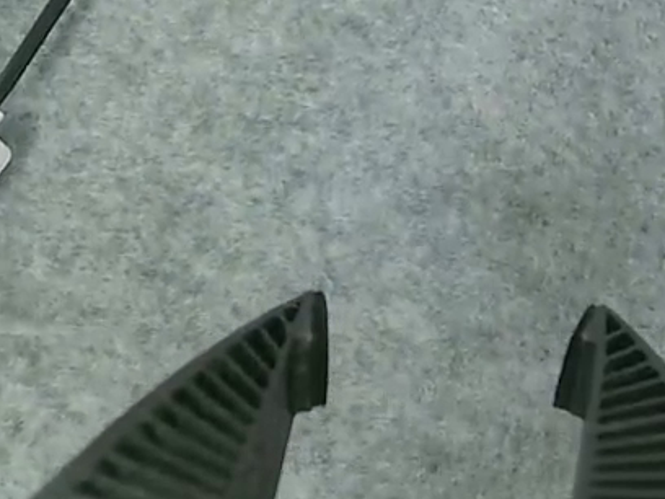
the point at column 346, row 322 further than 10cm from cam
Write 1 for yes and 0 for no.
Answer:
1
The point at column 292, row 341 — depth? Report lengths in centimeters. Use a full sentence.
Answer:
The z-distance from the camera to the point at column 292, row 341 is 11.9cm.
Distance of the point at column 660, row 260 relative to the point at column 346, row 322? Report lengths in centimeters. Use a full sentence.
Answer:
The estimated distance from the point at column 660, row 260 to the point at column 346, row 322 is 12.6cm.
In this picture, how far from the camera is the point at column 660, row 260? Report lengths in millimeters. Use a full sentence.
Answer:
The estimated depth of the point at column 660, row 260 from the camera is 280mm.
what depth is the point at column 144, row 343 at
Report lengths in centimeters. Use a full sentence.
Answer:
The estimated depth of the point at column 144, row 343 from the camera is 25.4cm.
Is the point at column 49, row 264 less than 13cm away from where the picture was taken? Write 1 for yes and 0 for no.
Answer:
0
